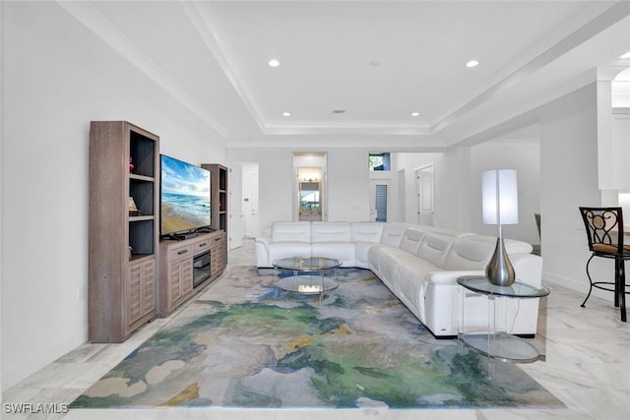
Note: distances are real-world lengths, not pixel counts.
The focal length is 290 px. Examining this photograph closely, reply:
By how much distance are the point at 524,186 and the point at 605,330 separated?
19.7ft

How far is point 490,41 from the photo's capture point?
3.10 m

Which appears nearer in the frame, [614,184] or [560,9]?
[560,9]

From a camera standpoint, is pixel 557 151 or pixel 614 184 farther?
pixel 557 151

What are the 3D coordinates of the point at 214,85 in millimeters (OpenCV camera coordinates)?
(-1298, -1609, 3721)

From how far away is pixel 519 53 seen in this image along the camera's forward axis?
11.0 ft

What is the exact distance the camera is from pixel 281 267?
3.68 m

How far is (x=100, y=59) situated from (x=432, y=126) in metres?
5.85

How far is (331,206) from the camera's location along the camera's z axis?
24.2 ft

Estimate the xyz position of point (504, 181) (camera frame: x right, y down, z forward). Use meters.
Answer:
(1.54, -0.23, 2.35)

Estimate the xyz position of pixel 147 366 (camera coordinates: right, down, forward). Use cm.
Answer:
(-120, 112, 207)

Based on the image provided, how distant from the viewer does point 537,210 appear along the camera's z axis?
7.77 meters

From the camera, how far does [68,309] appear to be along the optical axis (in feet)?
7.45

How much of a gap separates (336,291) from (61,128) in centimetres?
325

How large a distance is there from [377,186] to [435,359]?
9.26 metres

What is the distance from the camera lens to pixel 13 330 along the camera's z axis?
185cm

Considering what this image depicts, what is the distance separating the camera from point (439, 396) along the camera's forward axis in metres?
1.74

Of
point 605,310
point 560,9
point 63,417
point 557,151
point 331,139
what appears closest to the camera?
point 63,417

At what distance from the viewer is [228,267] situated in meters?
5.41

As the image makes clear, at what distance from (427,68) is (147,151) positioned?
3.50 metres

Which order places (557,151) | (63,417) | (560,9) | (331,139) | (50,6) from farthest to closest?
(331,139), (557,151), (560,9), (50,6), (63,417)

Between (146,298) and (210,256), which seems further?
(210,256)

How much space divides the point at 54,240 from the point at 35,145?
0.70 metres
